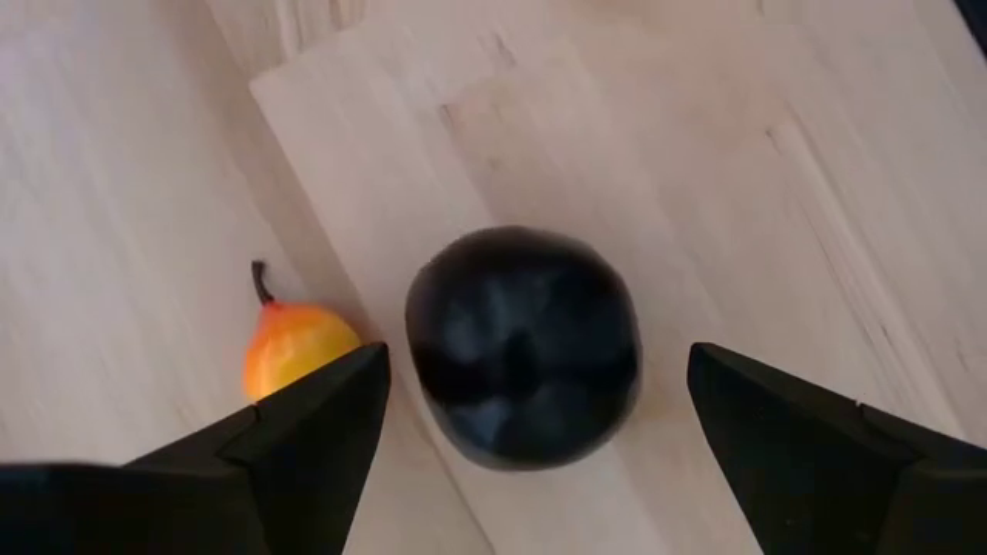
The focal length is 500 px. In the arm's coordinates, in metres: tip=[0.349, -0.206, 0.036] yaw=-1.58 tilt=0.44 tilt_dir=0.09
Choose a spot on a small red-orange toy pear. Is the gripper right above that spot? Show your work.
Small red-orange toy pear: at (303, 338)
Where the gripper would land: (543, 369)
Error right in the image ≈ -0.060 m
Error up in the image ≈ 0.006 m
Image right, in the arm's axes = (cos(yaw), sin(yaw)) = (cos(-1.58), sin(-1.58)) = (-0.009, -1.000)
Image up, in the arm's axes = (-sin(yaw), cos(yaw)) = (1.000, -0.009)
Move = error right × image right + error up × image up = -0.060 × (-0.009, -1.000) + 0.006 × (1.000, -0.009) = (0.007, 0.060) m
Target = tip + move = (0.349, -0.206) + (0.007, 0.060) = (0.356, -0.146) m
Length of the move = √(0.007² + 0.060²) = 0.060 m
Lined up (within 0.02 m)? 0.060 ≥ 0.02, so no
